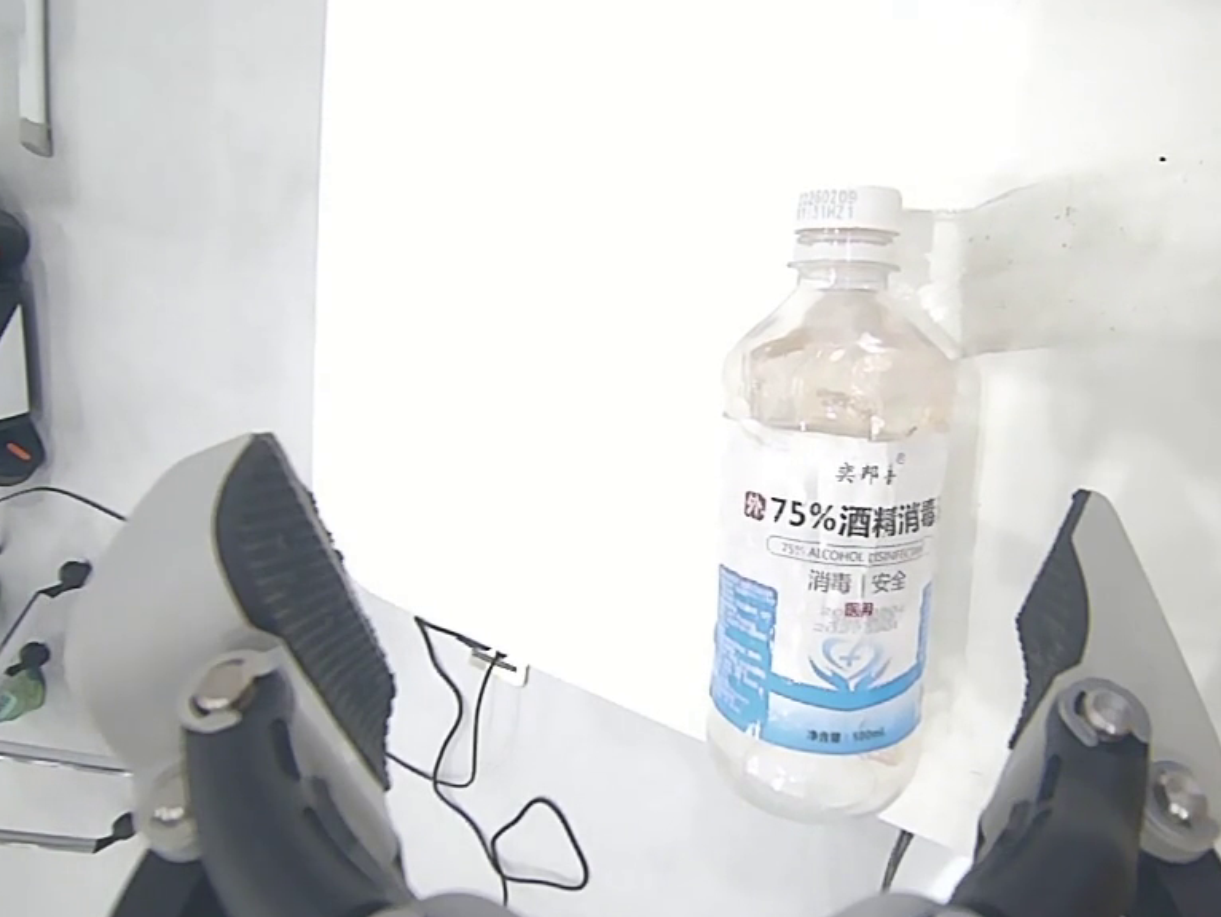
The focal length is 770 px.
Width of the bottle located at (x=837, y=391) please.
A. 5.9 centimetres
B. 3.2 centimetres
A
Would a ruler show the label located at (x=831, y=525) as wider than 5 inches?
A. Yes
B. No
B
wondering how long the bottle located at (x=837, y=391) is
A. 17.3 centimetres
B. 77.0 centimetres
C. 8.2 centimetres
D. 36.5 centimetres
A
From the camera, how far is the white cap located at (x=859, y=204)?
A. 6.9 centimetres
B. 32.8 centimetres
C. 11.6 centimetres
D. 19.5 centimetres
D
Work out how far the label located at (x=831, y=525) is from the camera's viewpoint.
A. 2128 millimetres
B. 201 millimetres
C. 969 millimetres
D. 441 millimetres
B
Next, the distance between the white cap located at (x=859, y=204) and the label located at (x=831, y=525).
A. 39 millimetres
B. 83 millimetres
B
